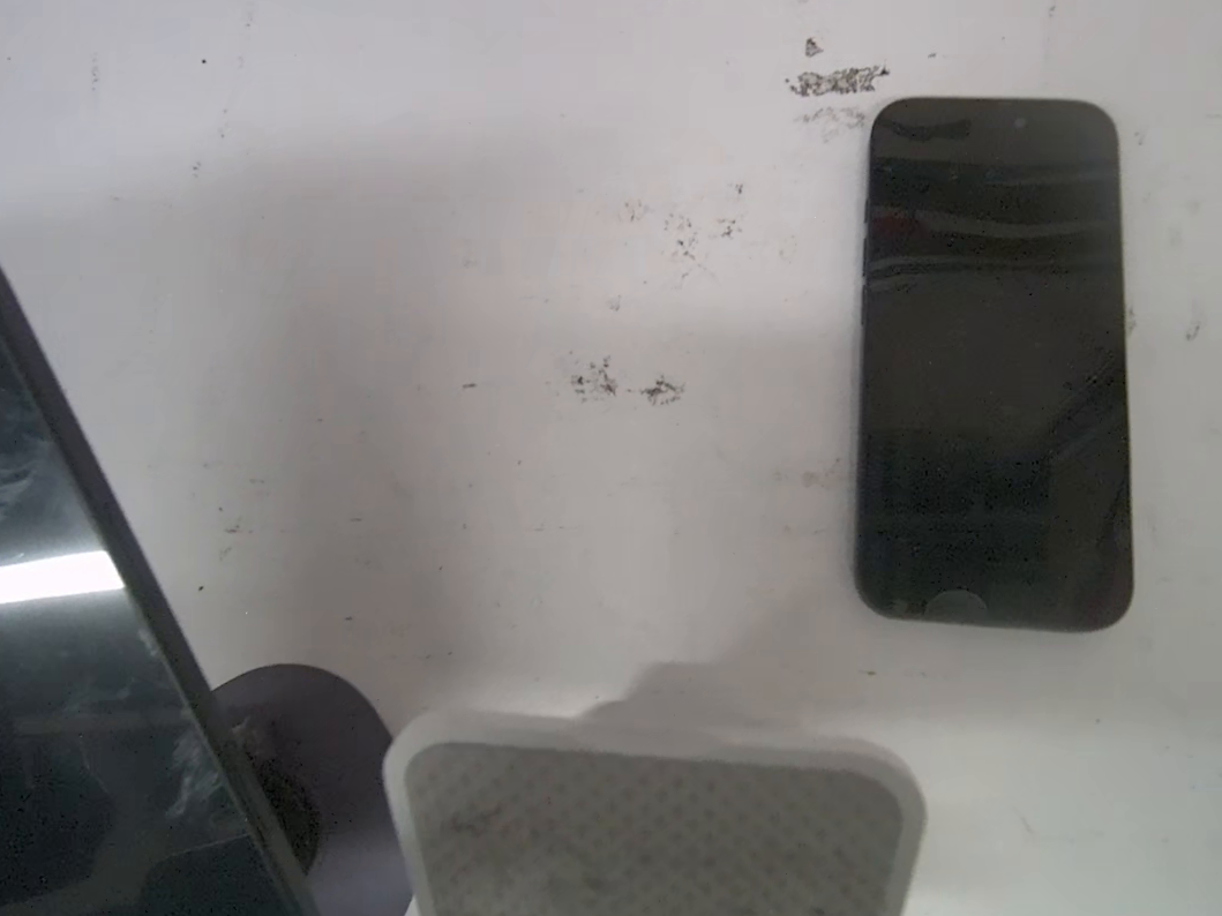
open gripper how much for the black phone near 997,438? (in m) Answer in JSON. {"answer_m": 0.071}
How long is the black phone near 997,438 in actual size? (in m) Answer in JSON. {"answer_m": 0.146}
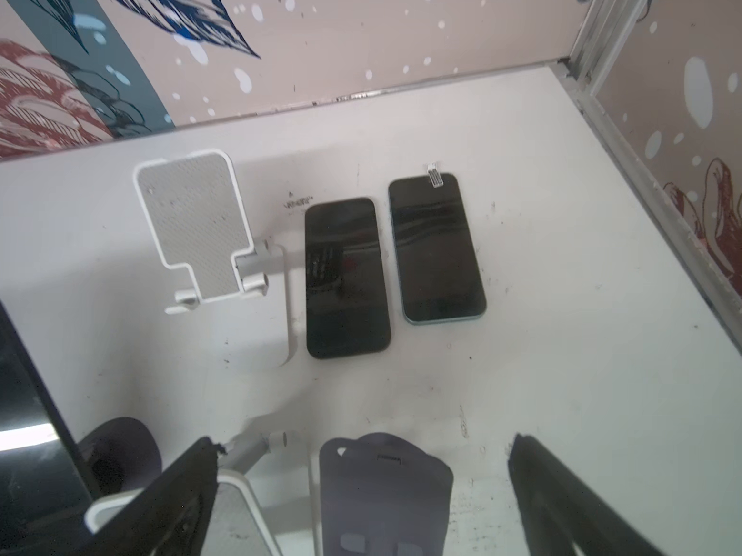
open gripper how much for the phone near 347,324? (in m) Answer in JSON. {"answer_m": 0.071}
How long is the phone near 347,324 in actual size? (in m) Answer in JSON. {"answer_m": 0.145}
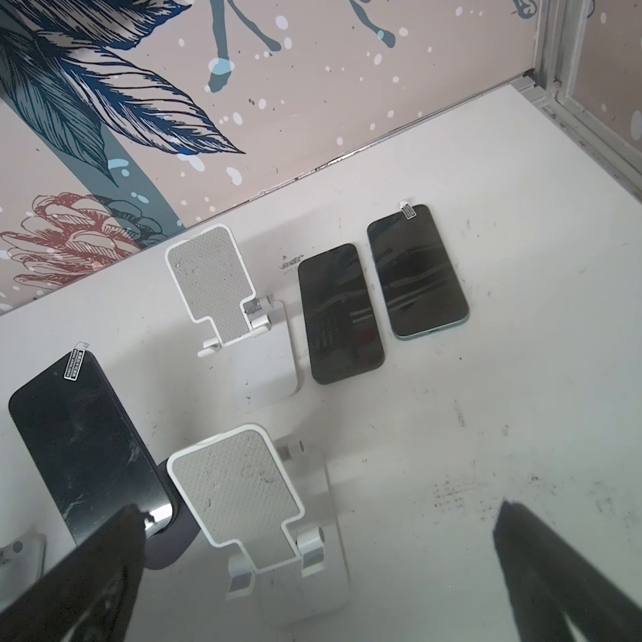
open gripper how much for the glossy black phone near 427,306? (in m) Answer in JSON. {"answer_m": 0.070}
